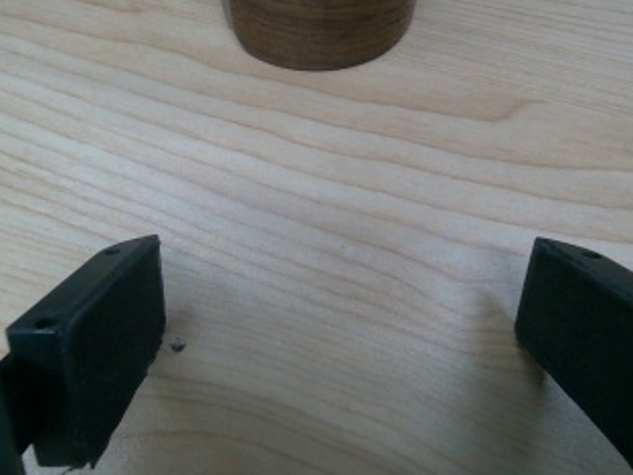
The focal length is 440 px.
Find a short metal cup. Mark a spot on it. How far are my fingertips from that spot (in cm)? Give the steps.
Where the fingertips would meet: at (331, 267), depth ≈ 11.2 cm
Short metal cup: at (320, 31), depth ≈ 12.7 cm
Forward = object depth − fingertip depth = 12.7 − 11.2 = 1.5 cm
Right of the fingertips ≈ -0.2 cm
Down from the fingertips ≈ -6.8 cm
Total distance = √(forward² + right² + down²) = √(1.5² + (-0.2)² + (-6.8)²) = 7.0 cm
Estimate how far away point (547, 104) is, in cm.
13.3
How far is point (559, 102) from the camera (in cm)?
13.3
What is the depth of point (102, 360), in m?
0.066
